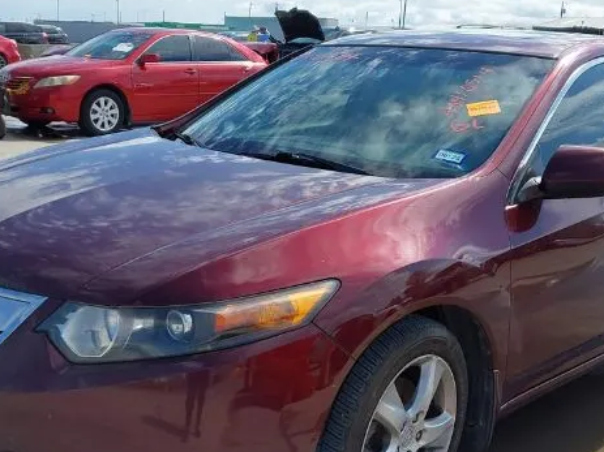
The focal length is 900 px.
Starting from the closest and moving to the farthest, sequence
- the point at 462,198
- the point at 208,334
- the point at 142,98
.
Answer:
the point at 208,334 < the point at 462,198 < the point at 142,98

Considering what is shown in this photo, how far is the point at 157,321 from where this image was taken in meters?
2.27

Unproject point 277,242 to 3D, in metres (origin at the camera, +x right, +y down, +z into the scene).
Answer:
(-0.07, 0.05, 2.45)

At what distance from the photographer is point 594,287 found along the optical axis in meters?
3.38

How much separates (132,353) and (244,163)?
1142mm

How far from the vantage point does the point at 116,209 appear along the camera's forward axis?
2.75 meters

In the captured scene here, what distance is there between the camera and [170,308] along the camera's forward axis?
2272 millimetres

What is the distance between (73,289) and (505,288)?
1391 millimetres

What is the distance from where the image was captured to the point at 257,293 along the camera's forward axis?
2.32 meters

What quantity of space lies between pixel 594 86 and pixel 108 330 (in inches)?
90.0

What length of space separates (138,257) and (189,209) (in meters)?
0.35

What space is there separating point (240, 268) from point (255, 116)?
1517mm

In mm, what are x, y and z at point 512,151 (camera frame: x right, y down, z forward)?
(722, -255, 3103)

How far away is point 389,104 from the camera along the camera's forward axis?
3.46 metres

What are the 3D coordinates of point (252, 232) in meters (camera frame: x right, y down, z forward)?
(-0.14, 0.02, 2.50)

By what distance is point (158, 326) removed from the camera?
2267mm

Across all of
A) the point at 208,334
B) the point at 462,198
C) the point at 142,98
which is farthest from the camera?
the point at 142,98

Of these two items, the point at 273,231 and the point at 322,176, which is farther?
the point at 322,176

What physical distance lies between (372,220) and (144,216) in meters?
0.67

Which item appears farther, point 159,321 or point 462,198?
point 462,198

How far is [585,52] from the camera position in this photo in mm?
3656

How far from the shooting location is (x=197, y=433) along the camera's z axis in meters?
2.23

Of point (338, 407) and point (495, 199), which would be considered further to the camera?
point (495, 199)
